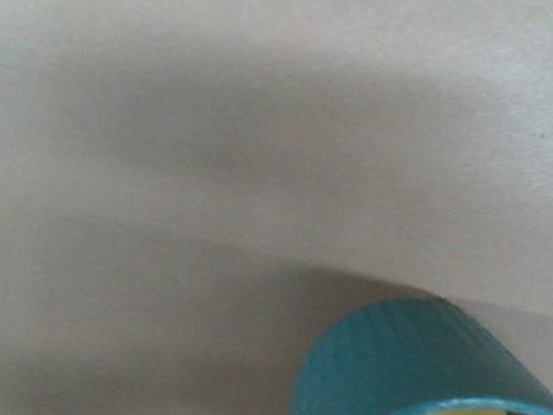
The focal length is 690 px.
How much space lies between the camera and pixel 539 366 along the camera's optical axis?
0.743ft

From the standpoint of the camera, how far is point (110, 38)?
244 millimetres

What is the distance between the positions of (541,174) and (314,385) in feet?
0.335

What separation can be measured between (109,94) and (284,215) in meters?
0.073

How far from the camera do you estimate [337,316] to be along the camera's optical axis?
24.0 centimetres

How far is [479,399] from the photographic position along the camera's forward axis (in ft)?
0.409

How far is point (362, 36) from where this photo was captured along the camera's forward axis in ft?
0.740

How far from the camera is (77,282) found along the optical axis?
0.259 meters

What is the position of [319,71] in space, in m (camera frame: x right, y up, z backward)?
(0.015, 0.044, -0.230)

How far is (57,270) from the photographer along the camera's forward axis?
26.0 centimetres

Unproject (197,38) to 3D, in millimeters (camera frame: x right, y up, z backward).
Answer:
(-25, 55, -237)

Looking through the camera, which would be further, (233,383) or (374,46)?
(233,383)

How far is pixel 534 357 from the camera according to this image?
22.6 centimetres

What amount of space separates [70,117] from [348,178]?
0.100m

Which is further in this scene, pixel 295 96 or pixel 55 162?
pixel 55 162

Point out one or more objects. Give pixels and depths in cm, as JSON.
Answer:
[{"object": "cup", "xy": [426, 368], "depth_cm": 14.8}]
